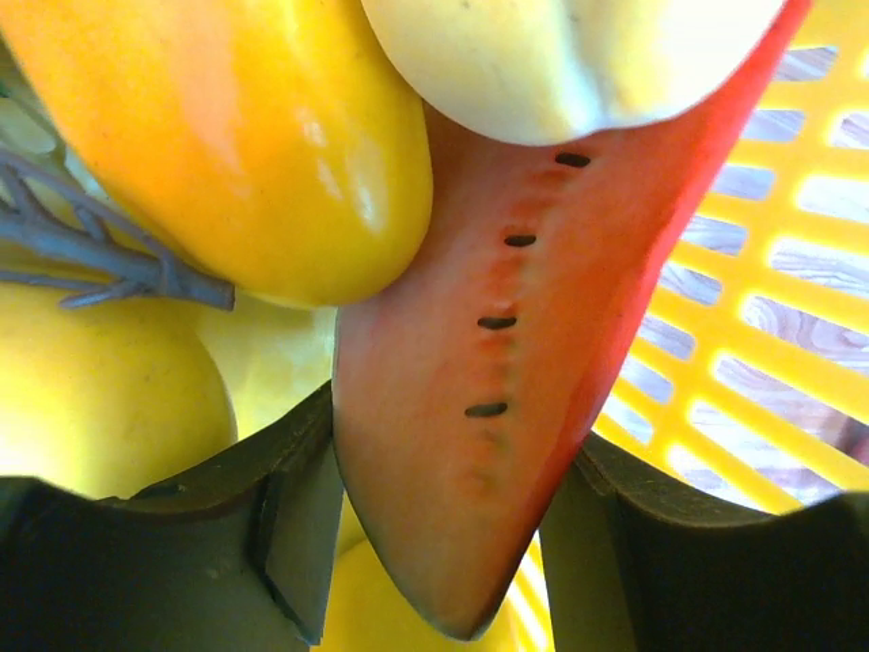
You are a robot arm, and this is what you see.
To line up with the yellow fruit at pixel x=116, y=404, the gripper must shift left.
